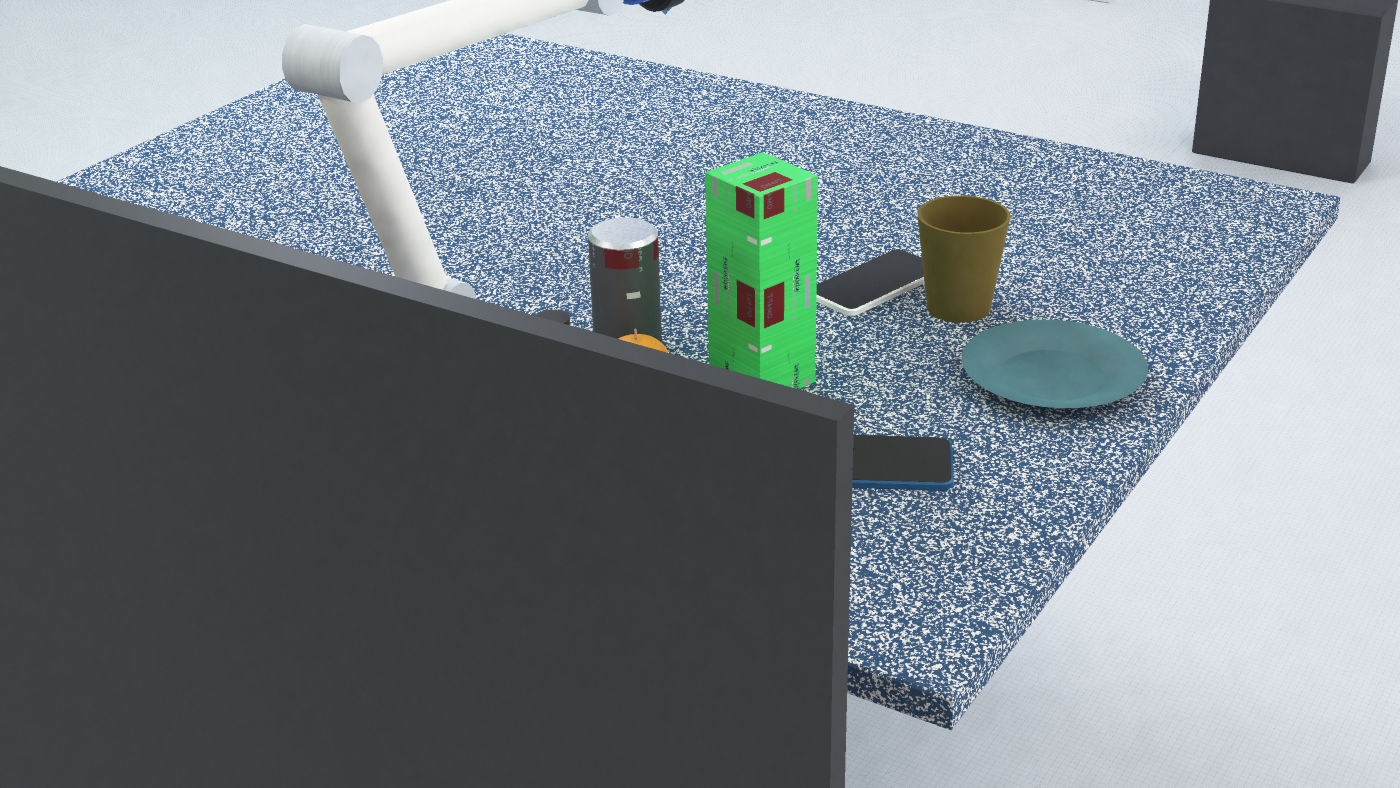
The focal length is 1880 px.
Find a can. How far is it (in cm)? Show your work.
Location: (625, 278)
Edge pixels: (590, 281), (659, 278)
Size in the image = sqrt((659 - 590)**2 + (281 - 278)**2) = 69 px
True size ~ 6.5 cm
Depth = focal length * true size / size in the image = 1880 * 6.5 / 69 = 177.1 cm
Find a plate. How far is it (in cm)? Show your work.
Location: (1054, 363)
Edge pixels: (962, 357), (1147, 370)
Size in the image = sqrt((1147 - 962)**2 + (370 - 357)**2) = 185 px
True size ~ 16.8 cm
Depth = focal length * true size / size in the image = 1880 * 16.8 / 185 = 170.7 cm
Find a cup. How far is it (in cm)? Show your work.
Location: (961, 255)
Edge pixels: (961, 195), (974, 320)
Size in the image = sqrt((974 - 961)**2 + (320 - 195)**2) = 126 px
True size ~ 12.6 cm
Depth = focal length * true size / size in the image = 1880 * 12.6 / 126 = 188.0 cm
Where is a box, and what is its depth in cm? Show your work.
Location: (762, 269)
Edge pixels: (707, 270), (816, 270)
Size in the image = 816 - 707 = 109 px
True size ~ 9.8 cm
Depth = focal length * true size / size in the image = 1880 * 9.8 / 109 = 169.0 cm
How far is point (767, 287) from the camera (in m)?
1.662
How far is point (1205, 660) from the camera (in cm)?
253.8
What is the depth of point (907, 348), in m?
1.808
